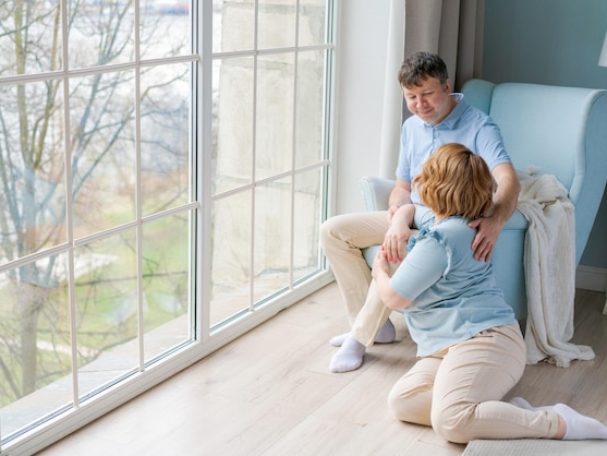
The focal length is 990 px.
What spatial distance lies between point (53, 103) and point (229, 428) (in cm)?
103

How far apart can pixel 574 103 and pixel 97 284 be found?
6.09 feet

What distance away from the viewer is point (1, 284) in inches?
99.3

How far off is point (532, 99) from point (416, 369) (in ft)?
4.46

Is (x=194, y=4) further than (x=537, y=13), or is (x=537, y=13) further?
(x=537, y=13)

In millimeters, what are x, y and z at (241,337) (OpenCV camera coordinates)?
(-225, 396, 3576)

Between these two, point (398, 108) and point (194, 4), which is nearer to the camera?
point (194, 4)

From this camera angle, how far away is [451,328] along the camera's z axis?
9.37ft

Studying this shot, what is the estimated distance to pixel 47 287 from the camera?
2675 mm

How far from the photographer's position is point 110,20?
9.13 feet

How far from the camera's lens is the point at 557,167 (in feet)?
11.8

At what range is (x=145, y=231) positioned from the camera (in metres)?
3.04

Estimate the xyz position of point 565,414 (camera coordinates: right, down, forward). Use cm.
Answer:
(73, 52, 276)

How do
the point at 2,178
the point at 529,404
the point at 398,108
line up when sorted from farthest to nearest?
the point at 398,108, the point at 529,404, the point at 2,178

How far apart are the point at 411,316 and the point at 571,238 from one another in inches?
31.4

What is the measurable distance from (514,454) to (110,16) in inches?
64.4

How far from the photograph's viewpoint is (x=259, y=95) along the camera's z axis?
3.62 meters

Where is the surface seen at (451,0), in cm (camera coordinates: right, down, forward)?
(58, -90, 388)

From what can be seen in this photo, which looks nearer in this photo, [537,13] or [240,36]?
[240,36]

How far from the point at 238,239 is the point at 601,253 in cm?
167

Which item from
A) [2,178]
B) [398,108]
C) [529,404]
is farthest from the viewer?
[398,108]

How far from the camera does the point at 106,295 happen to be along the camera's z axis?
2925 mm

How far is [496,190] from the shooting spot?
10.5 feet
